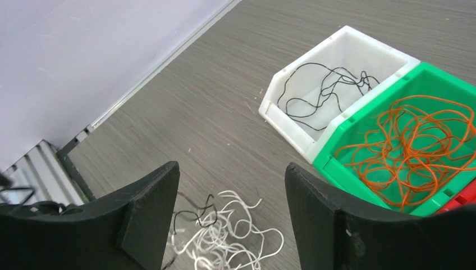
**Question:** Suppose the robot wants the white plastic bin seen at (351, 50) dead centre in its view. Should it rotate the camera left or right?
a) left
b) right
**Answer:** b) right

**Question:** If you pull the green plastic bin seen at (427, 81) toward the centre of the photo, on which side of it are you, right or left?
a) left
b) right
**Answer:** a) left

